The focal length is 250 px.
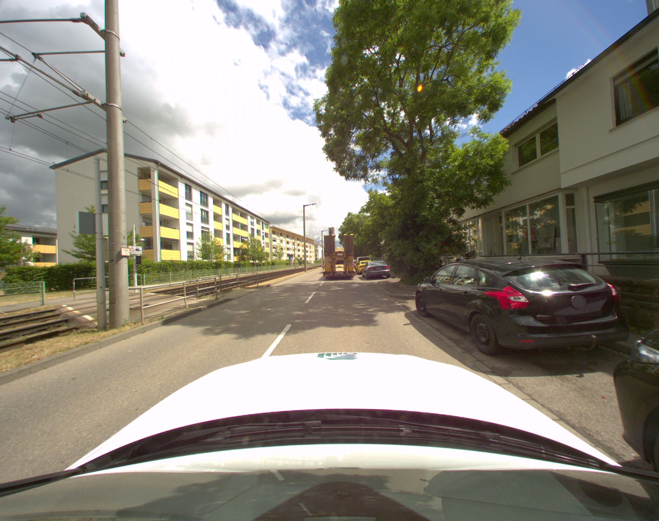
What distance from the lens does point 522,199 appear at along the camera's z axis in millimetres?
11198

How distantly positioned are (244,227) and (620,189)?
57.4 meters

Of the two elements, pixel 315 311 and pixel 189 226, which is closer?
pixel 315 311

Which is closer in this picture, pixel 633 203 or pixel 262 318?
pixel 262 318

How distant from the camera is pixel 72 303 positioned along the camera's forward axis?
11.3m

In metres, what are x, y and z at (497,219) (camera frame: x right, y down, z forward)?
(8.76, -2.11, 13.20)

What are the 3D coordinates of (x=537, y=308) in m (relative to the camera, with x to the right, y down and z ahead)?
(2.72, 0.66, 3.31)

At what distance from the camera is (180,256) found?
1283 inches

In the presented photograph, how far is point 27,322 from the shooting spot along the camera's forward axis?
774 cm

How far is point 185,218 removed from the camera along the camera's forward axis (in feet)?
111

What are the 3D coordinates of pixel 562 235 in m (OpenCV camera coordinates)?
(8.10, -0.83, 8.76)

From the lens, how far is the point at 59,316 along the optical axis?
8.45m

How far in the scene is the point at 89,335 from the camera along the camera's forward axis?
5178 millimetres

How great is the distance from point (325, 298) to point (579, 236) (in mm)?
9343

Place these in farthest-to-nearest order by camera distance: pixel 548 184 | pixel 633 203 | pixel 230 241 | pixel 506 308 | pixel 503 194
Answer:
1. pixel 230 241
2. pixel 503 194
3. pixel 548 184
4. pixel 633 203
5. pixel 506 308

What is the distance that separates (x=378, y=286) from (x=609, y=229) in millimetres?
8721

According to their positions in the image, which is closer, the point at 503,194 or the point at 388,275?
the point at 503,194

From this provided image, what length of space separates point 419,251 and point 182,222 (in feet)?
109

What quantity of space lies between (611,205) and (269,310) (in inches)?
438

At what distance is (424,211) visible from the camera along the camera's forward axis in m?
10.1

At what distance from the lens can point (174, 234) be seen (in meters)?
31.7

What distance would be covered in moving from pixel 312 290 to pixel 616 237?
438 inches

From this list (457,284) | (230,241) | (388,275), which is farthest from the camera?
(230,241)
